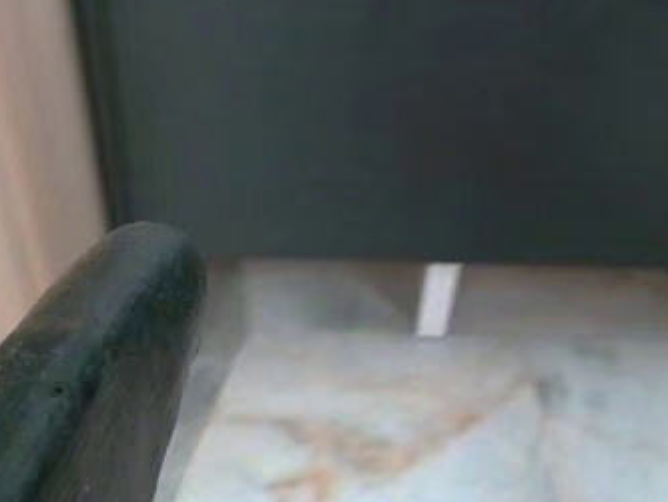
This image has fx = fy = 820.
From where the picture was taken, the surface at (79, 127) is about 723 millimeters away.
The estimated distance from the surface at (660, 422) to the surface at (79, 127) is 779 millimeters.
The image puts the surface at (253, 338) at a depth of 1092 millimeters.
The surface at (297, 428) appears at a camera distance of 987 millimeters.
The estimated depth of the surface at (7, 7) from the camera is 554 millimeters.
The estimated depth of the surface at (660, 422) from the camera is 1018 millimeters.
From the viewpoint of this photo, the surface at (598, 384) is 1063 millimeters away.
